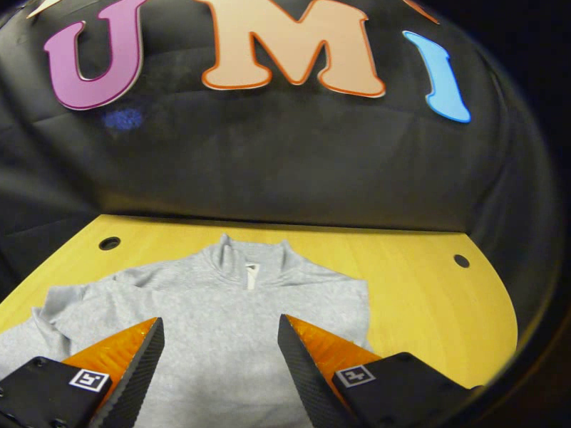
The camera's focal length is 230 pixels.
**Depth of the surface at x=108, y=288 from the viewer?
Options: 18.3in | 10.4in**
10.4in

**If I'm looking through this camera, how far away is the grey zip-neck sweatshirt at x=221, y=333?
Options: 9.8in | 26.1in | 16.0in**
9.8in

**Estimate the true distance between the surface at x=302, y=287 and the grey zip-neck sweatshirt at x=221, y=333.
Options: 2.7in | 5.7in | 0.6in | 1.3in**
5.7in

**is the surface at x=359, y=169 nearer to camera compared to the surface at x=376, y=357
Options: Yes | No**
No

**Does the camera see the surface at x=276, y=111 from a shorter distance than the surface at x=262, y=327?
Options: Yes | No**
No

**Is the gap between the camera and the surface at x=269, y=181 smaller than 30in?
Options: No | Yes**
Yes

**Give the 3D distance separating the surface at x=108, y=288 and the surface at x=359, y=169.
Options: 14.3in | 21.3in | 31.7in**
21.3in

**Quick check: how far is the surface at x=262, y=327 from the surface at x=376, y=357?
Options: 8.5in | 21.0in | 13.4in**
8.5in

